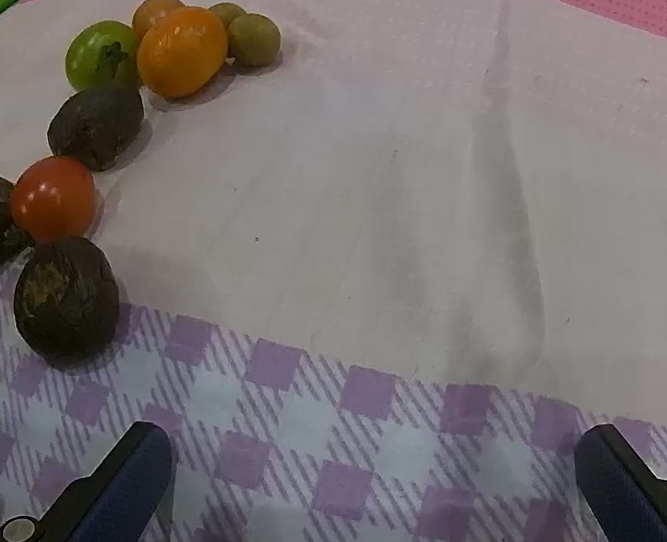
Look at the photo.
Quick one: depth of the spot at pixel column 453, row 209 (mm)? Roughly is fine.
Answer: 147 millimetres.
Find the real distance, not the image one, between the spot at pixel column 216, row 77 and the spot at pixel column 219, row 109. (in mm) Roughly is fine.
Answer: 25 millimetres.
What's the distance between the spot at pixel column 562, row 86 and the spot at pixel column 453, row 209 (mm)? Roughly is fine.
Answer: 94 millimetres.
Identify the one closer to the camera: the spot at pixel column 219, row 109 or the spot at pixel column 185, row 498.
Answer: The spot at pixel column 185, row 498.
